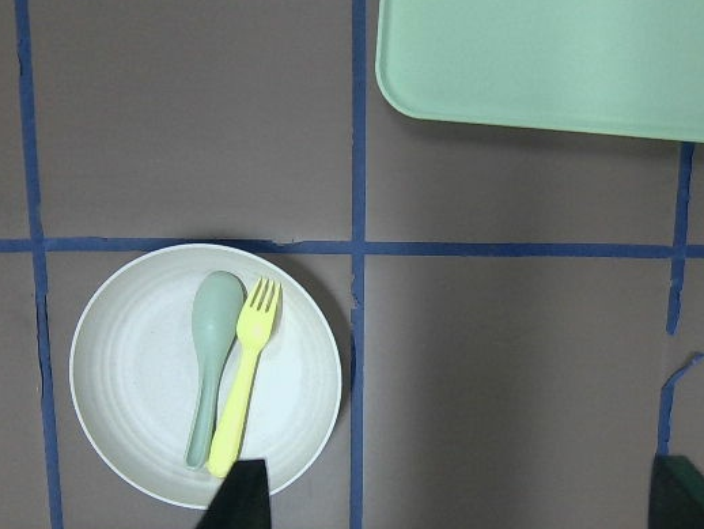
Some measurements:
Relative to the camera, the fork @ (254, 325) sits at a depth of 0.46 metres.
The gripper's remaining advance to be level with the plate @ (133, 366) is 0.31 metres.
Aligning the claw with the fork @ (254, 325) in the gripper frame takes 0.13 metres left and 0.03 metres down.
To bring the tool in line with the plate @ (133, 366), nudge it left.
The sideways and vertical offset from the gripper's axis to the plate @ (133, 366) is 0.23 metres left and 0.06 metres down.
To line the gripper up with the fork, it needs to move 0.13 metres left.
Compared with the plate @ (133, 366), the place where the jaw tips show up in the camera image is lower.
